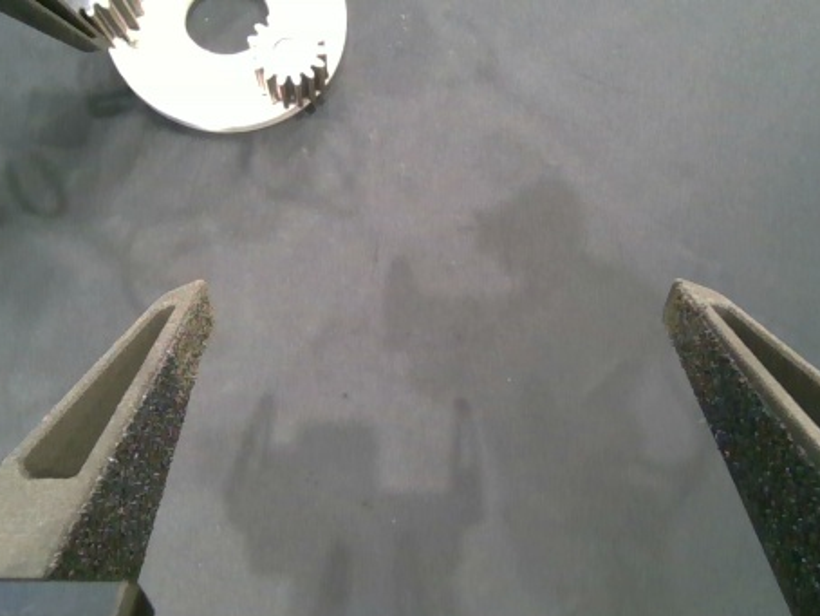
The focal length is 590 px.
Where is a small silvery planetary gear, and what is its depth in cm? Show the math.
Position in the image: (289, 53)
Endpoints: (255, 66), (325, 61)
Apparent span = √((325 - 255)² + (66 - 61)²) = 70 px
True span ≈ 3.8 cm
Distance = focal length · true span / apparent span = 590 · 3.8 / 70 = 32.0 cm
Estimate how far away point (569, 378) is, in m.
0.328
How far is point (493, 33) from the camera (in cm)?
35.6
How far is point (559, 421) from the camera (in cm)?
32.4
